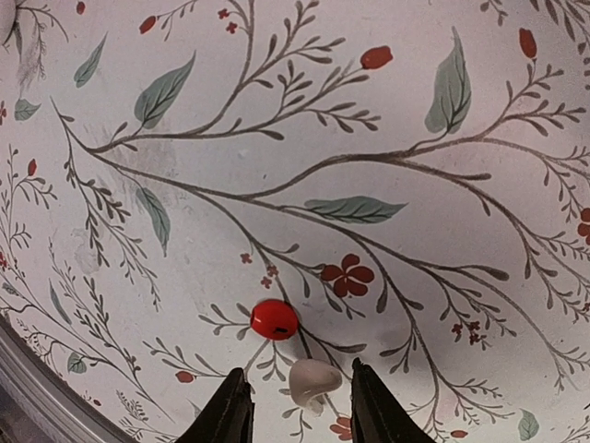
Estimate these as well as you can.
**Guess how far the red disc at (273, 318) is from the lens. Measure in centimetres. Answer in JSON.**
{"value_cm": 10.2}

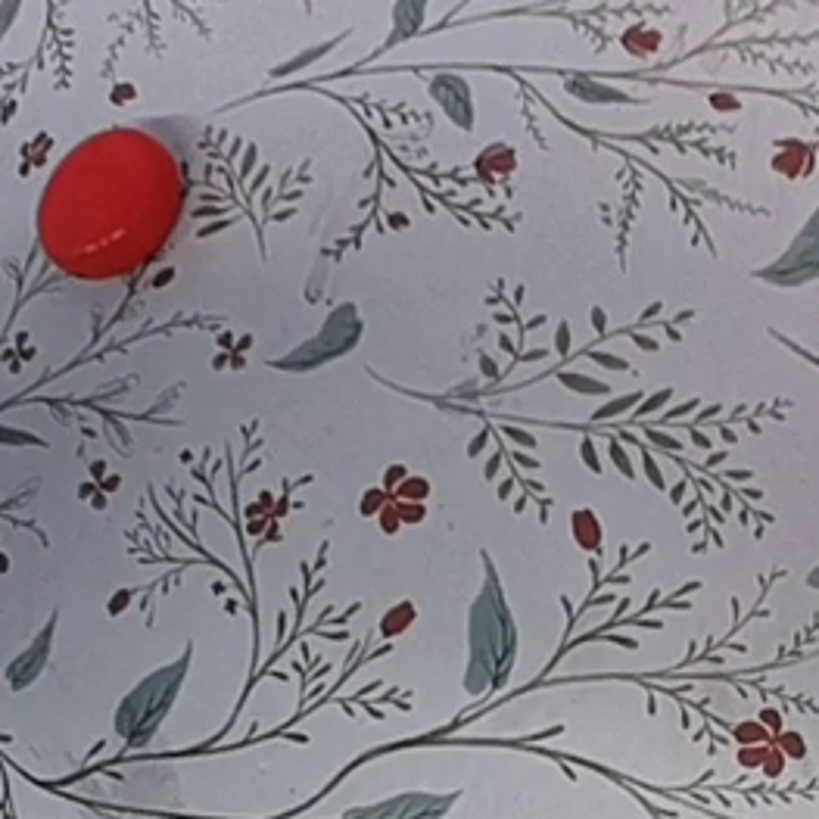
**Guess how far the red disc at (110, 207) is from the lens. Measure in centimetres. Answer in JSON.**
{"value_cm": 30.1}

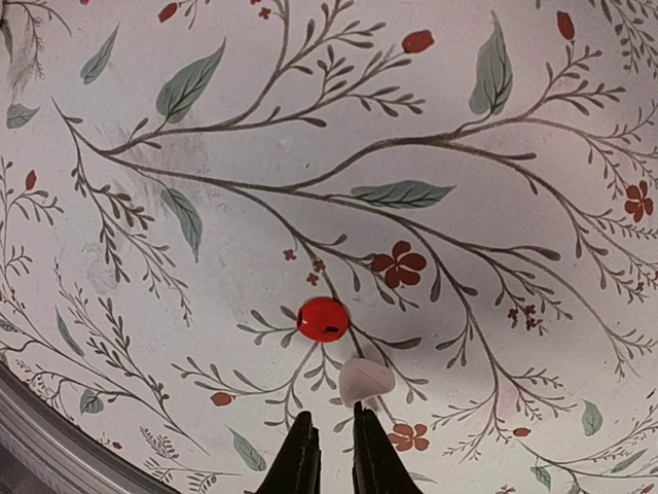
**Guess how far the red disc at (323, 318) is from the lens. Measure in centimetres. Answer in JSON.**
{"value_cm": 11.0}

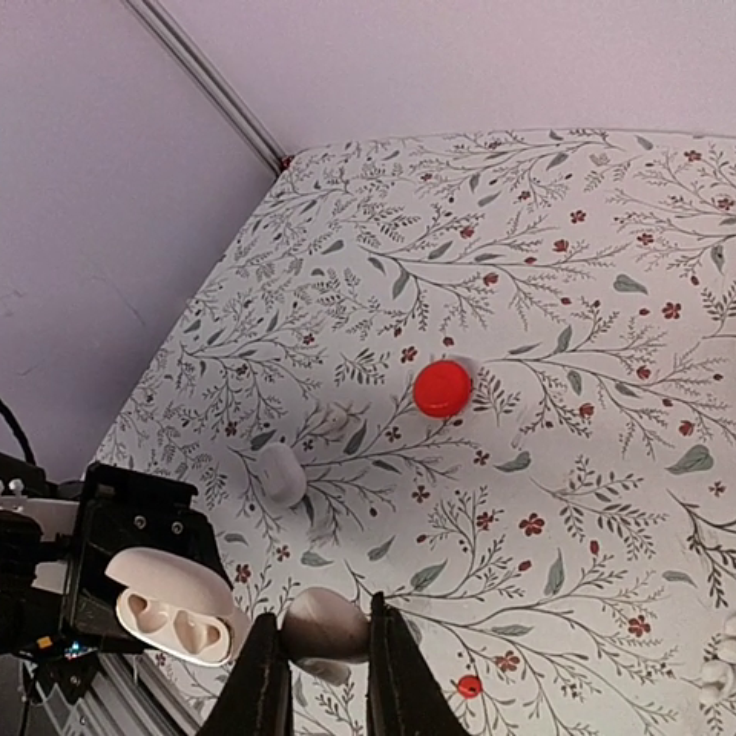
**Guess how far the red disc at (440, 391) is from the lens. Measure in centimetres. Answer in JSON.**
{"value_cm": 41.4}

